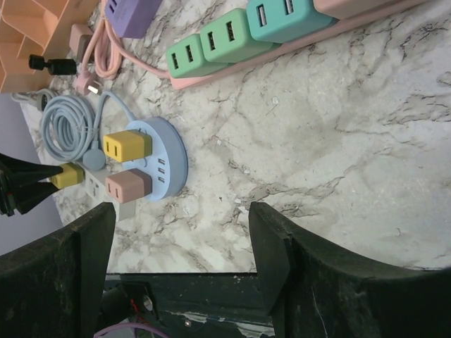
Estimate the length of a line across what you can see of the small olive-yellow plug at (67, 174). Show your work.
Physical size ≈ 5.4 cm
Endpoints: (50, 180), (83, 170)
Size in pixels = √((83 − 50)² + (180 − 170)²) = 34 px
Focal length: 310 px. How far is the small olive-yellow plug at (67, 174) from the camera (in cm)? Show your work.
Distance from the camera = focal length × physical size ÷ size in pixels = 310 × 5.4 ÷ 34 = 49.2 cm
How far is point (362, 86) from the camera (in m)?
0.222
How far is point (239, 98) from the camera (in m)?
0.302
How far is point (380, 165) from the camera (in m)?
0.227
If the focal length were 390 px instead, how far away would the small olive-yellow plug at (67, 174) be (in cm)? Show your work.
Distance from the camera = focal length × physical size ÷ size in pixels = 390 × 5.4 ÷ 34 = 61.9 cm
